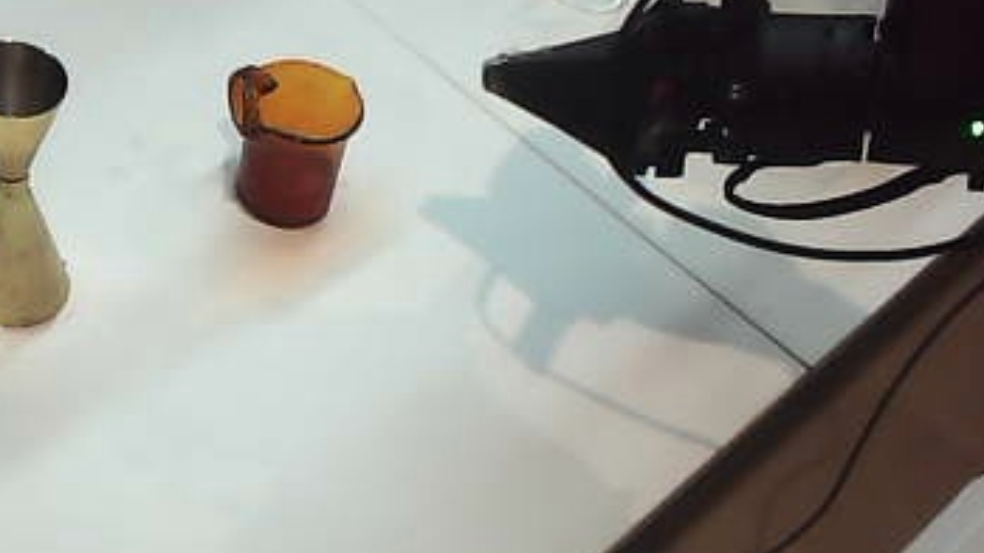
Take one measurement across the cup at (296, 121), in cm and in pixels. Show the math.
Actual size ≈ 8.1 cm
Edge pixels: (296, 60), (296, 227)
Size in pixels = 227 - 60 = 167 px
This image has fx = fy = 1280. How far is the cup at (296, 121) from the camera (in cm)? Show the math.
Distance = focal length · actual size / size in pixels = 1280 · 8.1 / 167 = 62.1 cm
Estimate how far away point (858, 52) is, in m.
0.495
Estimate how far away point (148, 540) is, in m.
0.531
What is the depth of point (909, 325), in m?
1.722
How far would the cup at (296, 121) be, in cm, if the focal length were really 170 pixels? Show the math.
Distance = focal length · actual size / size in pixels = 170 · 8.1 / 167 = 8.2 cm
